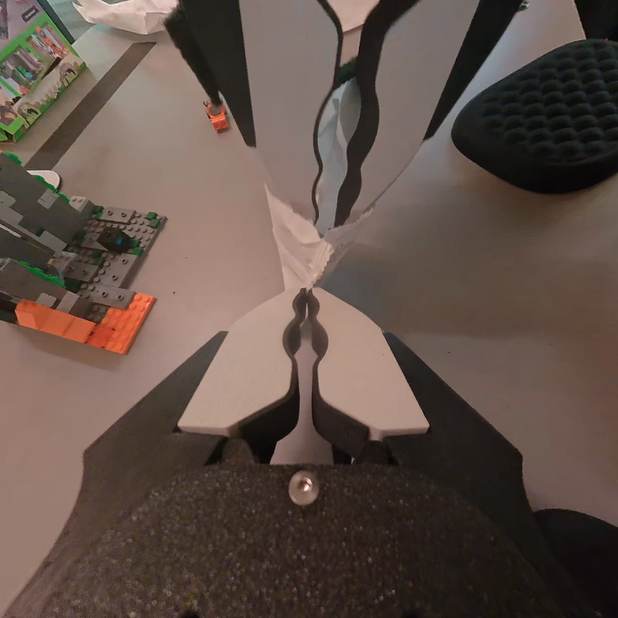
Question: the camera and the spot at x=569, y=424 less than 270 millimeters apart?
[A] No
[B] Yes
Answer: [B]

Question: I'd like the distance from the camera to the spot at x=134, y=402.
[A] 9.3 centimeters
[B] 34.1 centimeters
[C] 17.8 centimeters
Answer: [C]

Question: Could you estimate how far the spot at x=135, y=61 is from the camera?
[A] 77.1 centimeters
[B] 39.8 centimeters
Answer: [B]

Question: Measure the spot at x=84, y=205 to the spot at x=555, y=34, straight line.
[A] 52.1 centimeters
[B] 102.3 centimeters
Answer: [A]

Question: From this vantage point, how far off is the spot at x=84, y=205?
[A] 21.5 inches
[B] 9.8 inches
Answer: [B]

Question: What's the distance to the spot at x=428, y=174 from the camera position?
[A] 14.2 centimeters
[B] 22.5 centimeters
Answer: [B]

